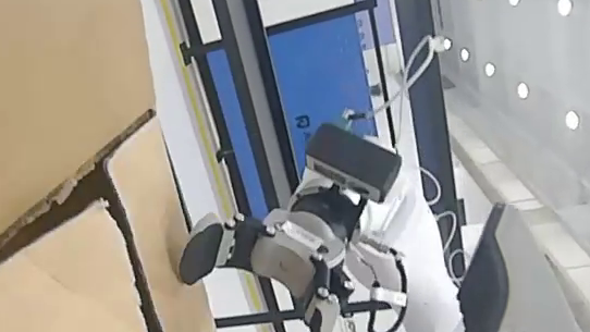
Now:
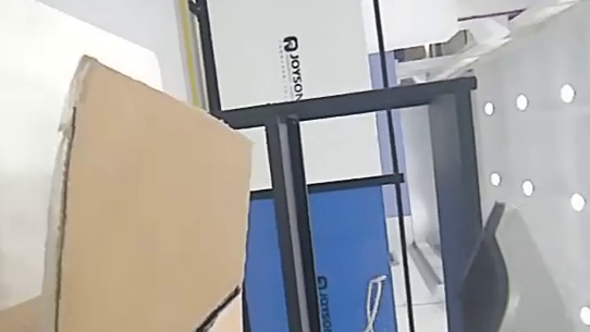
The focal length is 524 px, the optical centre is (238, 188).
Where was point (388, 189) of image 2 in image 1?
[361, 17]
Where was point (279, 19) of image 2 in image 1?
out of view
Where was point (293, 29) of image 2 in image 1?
out of view
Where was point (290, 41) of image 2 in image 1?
out of view
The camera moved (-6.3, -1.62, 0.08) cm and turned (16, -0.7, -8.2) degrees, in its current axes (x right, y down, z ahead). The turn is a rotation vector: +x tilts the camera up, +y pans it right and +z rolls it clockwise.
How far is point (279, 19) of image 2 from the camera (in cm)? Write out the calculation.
Same point in image 1: out of view, so can't triangulate
Depth ≈ 307.5 cm
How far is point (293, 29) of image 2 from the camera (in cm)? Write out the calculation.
Same point in image 1: out of view, so can't triangulate
Depth ≈ 306.7 cm
